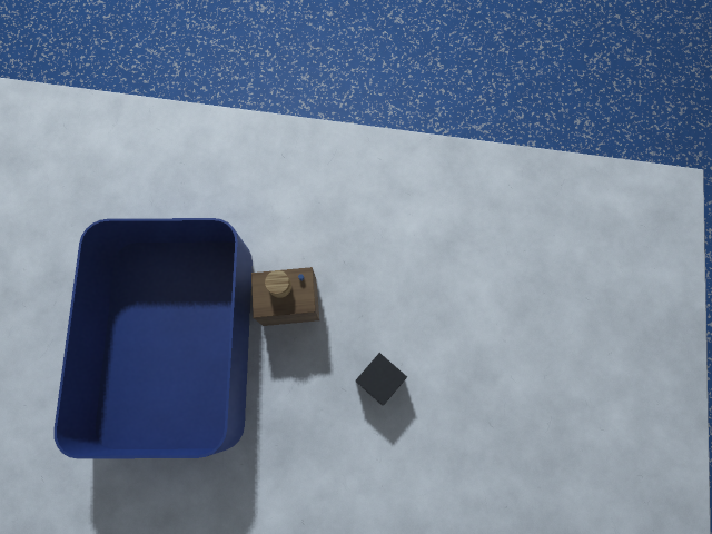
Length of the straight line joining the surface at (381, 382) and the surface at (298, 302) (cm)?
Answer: 12.1 centimeters.
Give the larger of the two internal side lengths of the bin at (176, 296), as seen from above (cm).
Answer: 23.5 centimeters.
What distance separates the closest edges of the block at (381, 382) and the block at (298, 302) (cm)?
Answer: 7.7 centimeters.
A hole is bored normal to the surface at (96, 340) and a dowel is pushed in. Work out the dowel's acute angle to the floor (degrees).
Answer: 0 deg.
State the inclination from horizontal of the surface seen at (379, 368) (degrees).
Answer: 0 deg.
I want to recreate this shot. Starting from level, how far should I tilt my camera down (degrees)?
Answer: 75 deg.
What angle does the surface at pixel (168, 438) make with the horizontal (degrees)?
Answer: 0 deg.
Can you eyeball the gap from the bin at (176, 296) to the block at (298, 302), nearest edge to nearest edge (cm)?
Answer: 1.1 centimeters.
